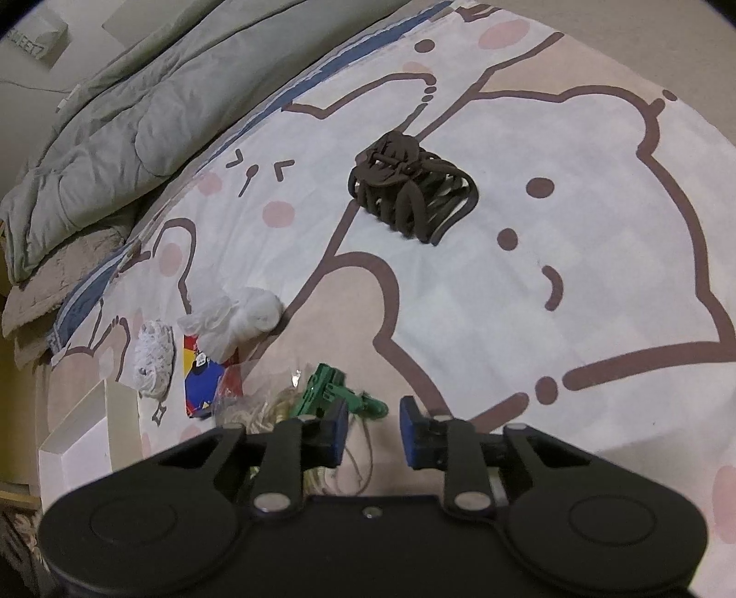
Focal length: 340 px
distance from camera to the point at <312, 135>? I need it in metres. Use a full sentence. The point at <312, 135> sits 0.31 metres from the camera.
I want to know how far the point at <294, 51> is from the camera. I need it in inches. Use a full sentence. From where the picture was taken, the point at <294, 51> is about 16 inches away.
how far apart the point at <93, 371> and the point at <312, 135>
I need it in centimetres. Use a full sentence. In the real scene, the point at <93, 371> and the point at <312, 135> are separated by 48 centimetres, point to point.
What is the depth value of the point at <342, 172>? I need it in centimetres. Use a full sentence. The distance between the lens and the point at <342, 172> is 28 centimetres.
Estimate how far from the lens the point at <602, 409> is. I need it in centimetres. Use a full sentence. The distance between the lens and the point at <602, 409> is 14 centimetres.
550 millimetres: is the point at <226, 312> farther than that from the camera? No
